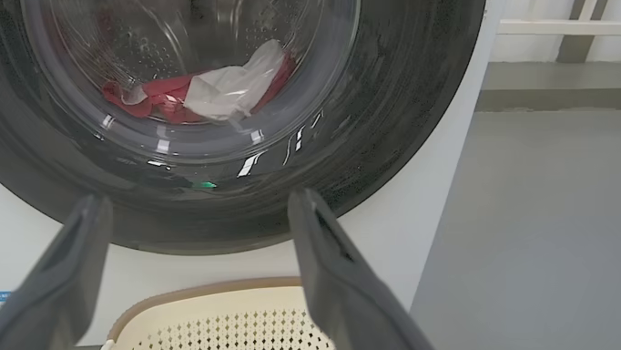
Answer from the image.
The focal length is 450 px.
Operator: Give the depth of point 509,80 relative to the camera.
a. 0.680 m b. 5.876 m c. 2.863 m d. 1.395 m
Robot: d
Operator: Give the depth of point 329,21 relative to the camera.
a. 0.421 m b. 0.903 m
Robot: a
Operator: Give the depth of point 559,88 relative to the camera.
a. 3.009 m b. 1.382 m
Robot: b
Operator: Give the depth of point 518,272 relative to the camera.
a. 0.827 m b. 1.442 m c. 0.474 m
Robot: a
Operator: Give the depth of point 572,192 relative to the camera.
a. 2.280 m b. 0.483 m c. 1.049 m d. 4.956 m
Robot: c
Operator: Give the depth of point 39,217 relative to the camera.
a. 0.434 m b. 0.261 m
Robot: a
